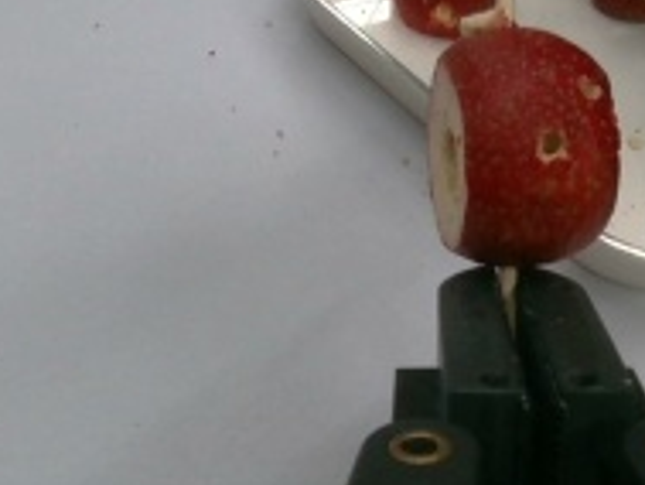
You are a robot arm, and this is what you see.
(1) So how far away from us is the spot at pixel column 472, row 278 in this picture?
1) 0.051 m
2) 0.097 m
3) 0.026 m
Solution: 2
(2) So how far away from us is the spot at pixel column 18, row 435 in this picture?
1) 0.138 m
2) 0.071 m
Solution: 1
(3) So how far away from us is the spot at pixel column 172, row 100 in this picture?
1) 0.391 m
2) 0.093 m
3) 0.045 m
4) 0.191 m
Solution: 4
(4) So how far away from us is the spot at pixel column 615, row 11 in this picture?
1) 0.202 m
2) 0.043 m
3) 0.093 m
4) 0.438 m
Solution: 1
